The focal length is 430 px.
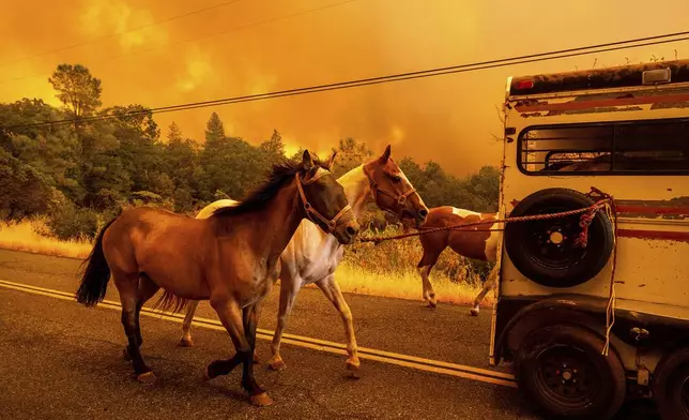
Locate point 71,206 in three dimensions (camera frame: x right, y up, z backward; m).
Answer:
(-17.71, 0.24, -27.78)

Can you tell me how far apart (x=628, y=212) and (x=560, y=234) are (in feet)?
1.94

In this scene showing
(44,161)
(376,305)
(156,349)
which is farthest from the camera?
(44,161)

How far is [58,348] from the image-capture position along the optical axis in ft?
18.0

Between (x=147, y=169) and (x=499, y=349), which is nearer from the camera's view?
(x=499, y=349)

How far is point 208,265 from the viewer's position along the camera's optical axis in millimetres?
4422

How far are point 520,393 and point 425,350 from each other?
4.68 feet

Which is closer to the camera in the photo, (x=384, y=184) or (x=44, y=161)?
(x=384, y=184)

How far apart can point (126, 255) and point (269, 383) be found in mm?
2166

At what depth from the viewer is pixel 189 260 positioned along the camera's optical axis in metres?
4.52

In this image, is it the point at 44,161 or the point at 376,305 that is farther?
the point at 44,161

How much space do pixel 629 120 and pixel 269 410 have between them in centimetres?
417

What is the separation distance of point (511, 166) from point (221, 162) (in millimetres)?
58458

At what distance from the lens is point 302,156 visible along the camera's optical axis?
4.18 meters

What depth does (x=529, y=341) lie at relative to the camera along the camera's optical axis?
404 cm

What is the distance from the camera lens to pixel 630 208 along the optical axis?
12.7ft

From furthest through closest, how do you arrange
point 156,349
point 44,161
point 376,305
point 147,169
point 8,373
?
point 147,169, point 44,161, point 376,305, point 156,349, point 8,373

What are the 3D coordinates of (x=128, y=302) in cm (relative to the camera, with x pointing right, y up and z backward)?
(-248, -107, -494)

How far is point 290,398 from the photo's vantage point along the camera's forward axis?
4.24 m

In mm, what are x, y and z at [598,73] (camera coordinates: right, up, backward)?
(2302, 1236, -3885)

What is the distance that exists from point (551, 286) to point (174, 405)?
3.73m

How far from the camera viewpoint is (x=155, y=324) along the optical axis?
668 cm

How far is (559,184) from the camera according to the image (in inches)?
163
